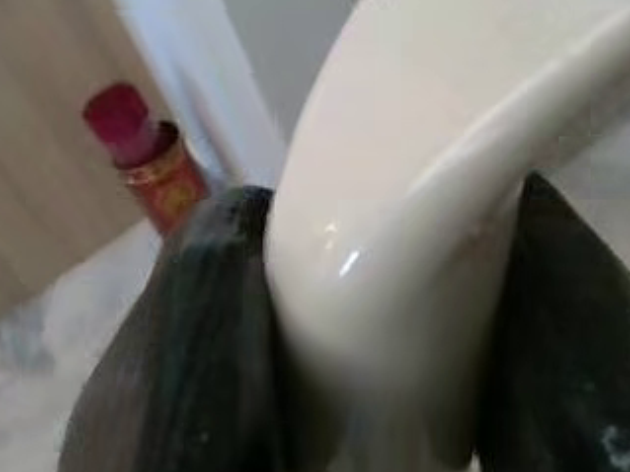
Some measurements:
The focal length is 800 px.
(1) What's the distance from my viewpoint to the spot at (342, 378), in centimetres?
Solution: The distance between the lens and the spot at (342, 378) is 6.6 cm.
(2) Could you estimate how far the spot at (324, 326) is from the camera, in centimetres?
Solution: In this image, the depth of the spot at (324, 326) is roughly 6.4 cm.
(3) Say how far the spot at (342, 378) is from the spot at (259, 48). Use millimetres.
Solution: The segment joining the spot at (342, 378) and the spot at (259, 48) has a length of 694 mm.
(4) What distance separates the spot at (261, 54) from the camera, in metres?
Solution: Along the camera's viewing axis, the spot at (261, 54) is 0.738 m out.
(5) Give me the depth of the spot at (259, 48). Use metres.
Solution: Looking through the camera, the spot at (259, 48) is about 0.732 m away.
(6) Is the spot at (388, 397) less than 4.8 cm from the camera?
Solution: No.
